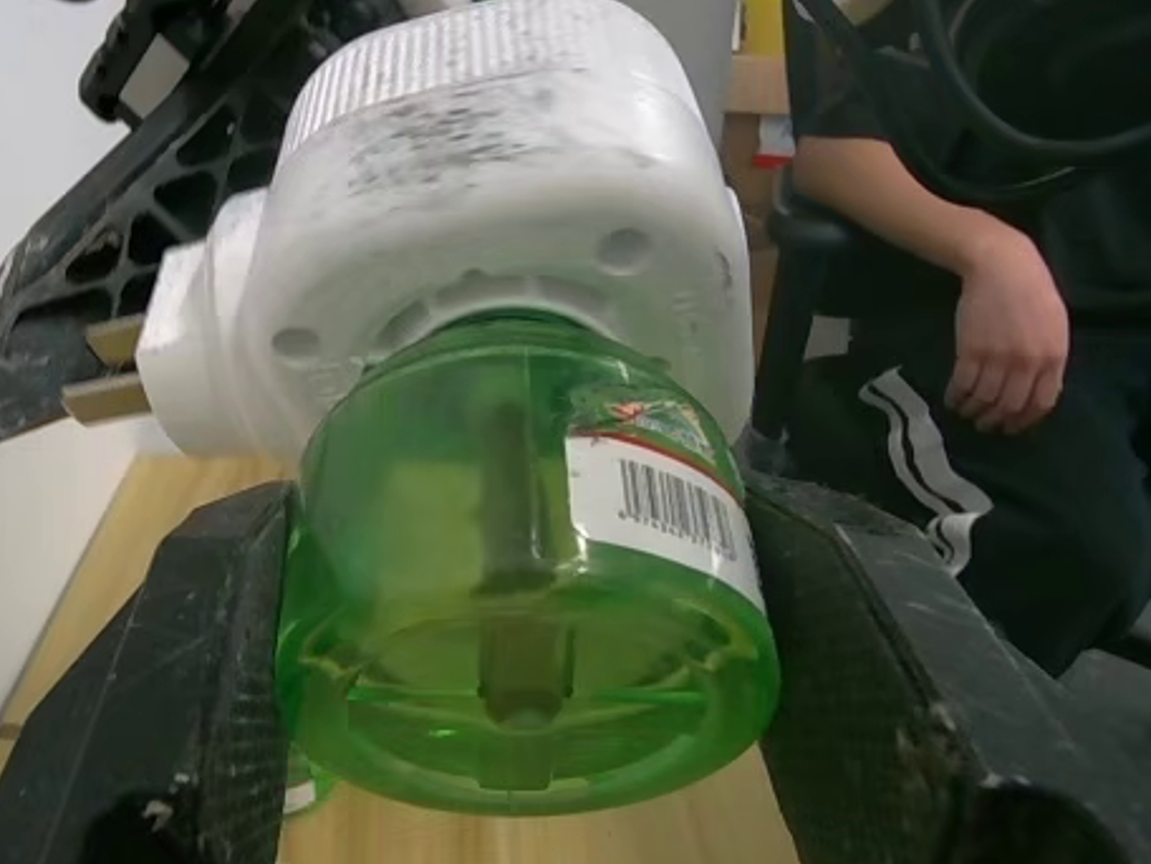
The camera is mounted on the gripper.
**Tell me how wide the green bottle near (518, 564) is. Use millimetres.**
37 mm

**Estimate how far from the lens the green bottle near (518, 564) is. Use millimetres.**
68 mm

